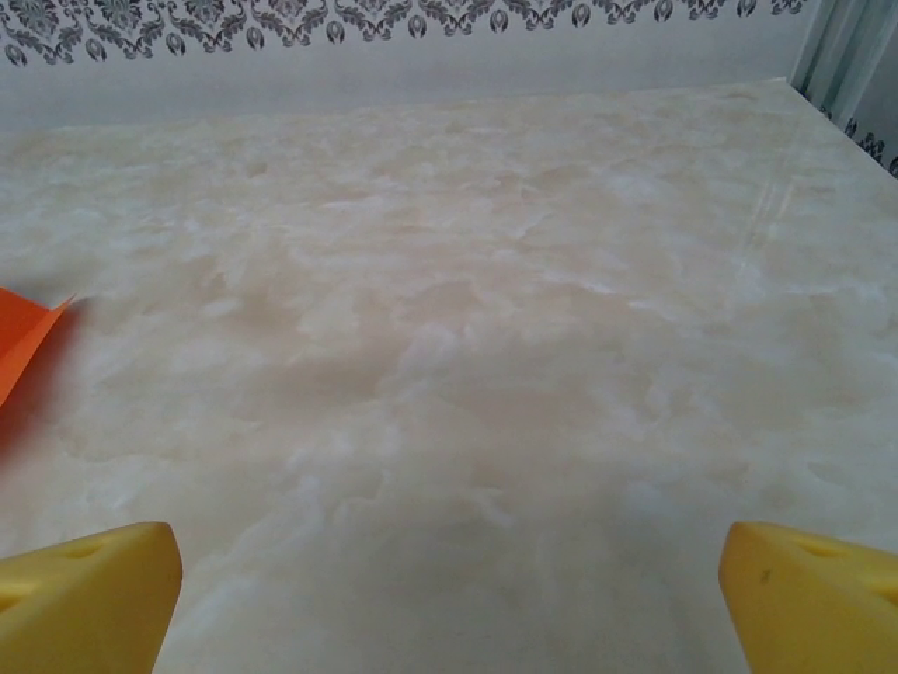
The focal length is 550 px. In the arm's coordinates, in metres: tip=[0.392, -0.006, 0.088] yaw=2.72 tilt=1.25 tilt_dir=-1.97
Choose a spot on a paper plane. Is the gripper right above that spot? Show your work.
Paper plane: pixel (21, 344)
Spot straight below the gripper: below the image
Error right in the image ~ -0.194 m
Error up in the image ~ 0.133 m
Image right, in the arm's axes = (cos(yaw), sin(yaw)) = (cos(2.72), sin(2.72)) = (-0.912, 0.409)
Image up, in the arm's axes = (-sin(yaw), cos(yaw)) = (-0.409, -0.912)
Move = error right * image right + error up * image up = -0.194 * (-0.912, 0.409) + 0.133 * (-0.409, -0.912) = (0.123, -0.201) m
Target = tip + move = (0.392, -0.006) + (0.123, -0.201) = (0.515, -0.207) m
Length of the move = sqrt(0.123**2 + (-0.201)**2) = 0.236 m
Lined up (within 0.02 m)? 0.236 >= 0.02, so no
